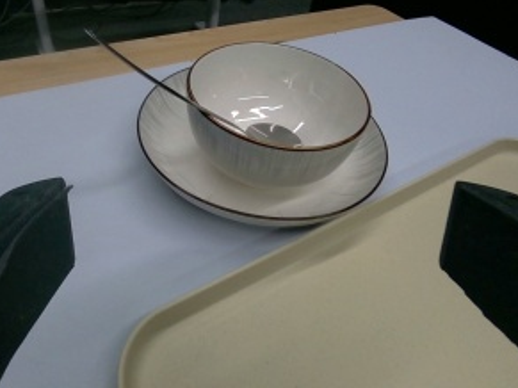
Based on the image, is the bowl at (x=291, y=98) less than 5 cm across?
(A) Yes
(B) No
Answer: (B) No
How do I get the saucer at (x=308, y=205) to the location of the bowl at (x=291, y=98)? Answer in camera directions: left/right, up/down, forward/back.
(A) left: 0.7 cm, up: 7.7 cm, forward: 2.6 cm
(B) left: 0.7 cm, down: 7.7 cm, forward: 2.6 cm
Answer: (A) left: 0.7 cm, up: 7.7 cm, forward: 2.6 cm
